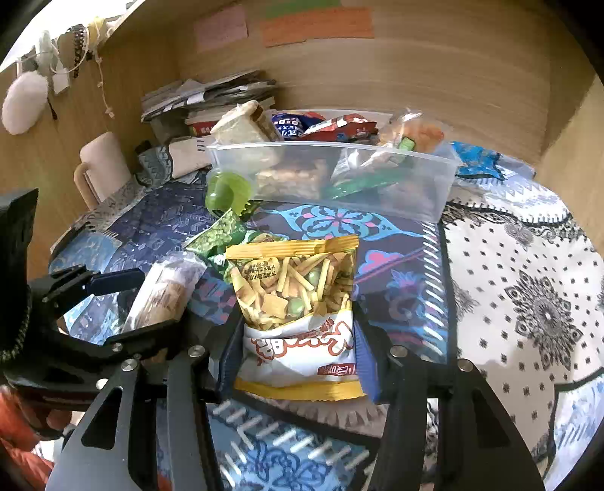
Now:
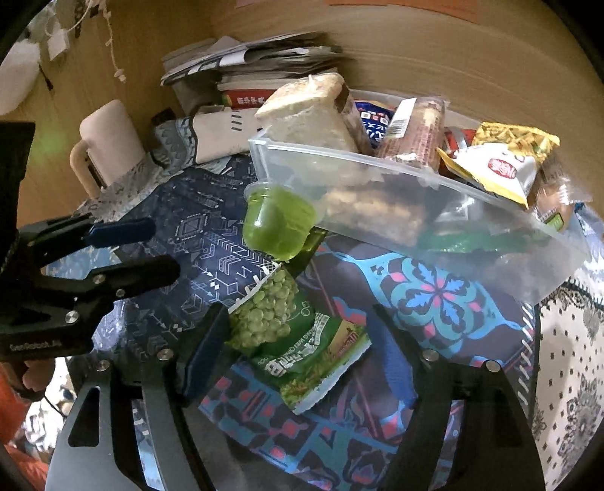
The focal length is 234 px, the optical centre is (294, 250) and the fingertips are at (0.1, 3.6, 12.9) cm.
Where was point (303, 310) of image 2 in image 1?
[240, 228]
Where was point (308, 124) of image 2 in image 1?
[239, 131]
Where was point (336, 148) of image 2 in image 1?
[257, 141]
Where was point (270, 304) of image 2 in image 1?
[221, 226]
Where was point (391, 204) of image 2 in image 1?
[297, 171]
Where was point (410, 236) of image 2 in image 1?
[314, 190]
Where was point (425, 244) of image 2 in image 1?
[326, 194]
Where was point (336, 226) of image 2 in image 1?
[267, 195]
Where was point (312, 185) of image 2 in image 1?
[247, 169]
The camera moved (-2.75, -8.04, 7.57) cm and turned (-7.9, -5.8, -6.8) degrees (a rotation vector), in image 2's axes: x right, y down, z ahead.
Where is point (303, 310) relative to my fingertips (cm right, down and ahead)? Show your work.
Same point in image 1: (240, 228)
Lens distortion: small
With the camera's turn undone = (240, 228) rotated by (7.9, 5.8, 6.8) degrees = (268, 191)
Parallax in y = 191 − 310 = -119 px
Pixels from centre = 191 − 250 = -59 px
Depth = (focal length × move down − pixels from centre × move ahead) / parallax = (234 × (-8.04) − (-59) × 7.57) / (-119) = (-1881.36 − (-446.63)) / (-119) = -1434.73 / (-119) = 12.1 cm
Right of the camera = (x − centre x) × depth / focal length = (303 − 294) × 12.1 / 234 = 0.5 cm
Down from the camera = (y − centre y) × depth / focal length = (310 − 250) × 12.1 / 234 = 3.1 cm
Offset = (right, down, depth) − fingertips = (0.5, 3.1, 12.1) − (0.1, 3.6, 12.9) = (0.4, -0.5, -0.8) cm
Is that point where the fingertips would close? yes
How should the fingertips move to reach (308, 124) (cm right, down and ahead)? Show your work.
Same point in image 1: (239, 131)
Lens distortion: too large to triangulate
Depth by eye ≈ 11.7 cm
Right of the camera ≈ 0.8 cm
Down from the camera ≈ -7.1 cm
Offset = (right, down, depth) − fingertips = (0.8, -7.1, 11.7) − (0.1, 3.6, 12.9) = (0.7, -10.7, -1.2) cm
Is that point where the fingertips would close? no
